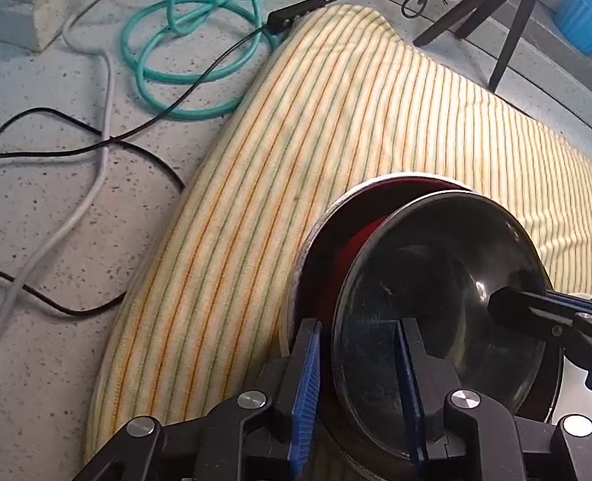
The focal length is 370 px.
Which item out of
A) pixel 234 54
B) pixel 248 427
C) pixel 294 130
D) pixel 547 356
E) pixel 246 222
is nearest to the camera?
pixel 248 427

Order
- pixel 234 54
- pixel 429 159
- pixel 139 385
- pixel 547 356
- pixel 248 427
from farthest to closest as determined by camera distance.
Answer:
1. pixel 234 54
2. pixel 429 159
3. pixel 139 385
4. pixel 547 356
5. pixel 248 427

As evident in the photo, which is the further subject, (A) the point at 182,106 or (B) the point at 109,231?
(A) the point at 182,106

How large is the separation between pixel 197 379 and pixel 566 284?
0.950ft

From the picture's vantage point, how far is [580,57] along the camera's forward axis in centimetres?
36.1

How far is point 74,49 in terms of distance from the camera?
26.1 cm

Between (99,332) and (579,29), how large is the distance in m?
0.621

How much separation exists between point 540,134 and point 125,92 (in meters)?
0.404

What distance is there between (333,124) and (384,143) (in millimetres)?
40

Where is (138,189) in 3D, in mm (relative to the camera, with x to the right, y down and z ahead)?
(-107, -33, 233)

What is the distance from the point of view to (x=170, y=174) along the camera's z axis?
0.792ft

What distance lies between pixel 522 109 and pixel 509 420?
452 mm

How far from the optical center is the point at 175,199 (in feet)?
0.772

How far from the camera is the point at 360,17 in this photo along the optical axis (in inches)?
12.37

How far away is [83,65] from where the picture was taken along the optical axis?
0.258 meters

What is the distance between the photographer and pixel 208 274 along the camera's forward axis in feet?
0.637

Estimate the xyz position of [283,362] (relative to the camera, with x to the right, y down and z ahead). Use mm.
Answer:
(-4, 33, 99)

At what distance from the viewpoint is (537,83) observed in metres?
0.419

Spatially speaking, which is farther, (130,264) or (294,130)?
(294,130)

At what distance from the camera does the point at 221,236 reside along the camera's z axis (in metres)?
0.204

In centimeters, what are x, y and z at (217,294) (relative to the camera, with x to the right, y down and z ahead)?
(-4.2, 2.8, 19.2)

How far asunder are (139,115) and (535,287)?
0.281m

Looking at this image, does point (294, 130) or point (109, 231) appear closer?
point (109, 231)
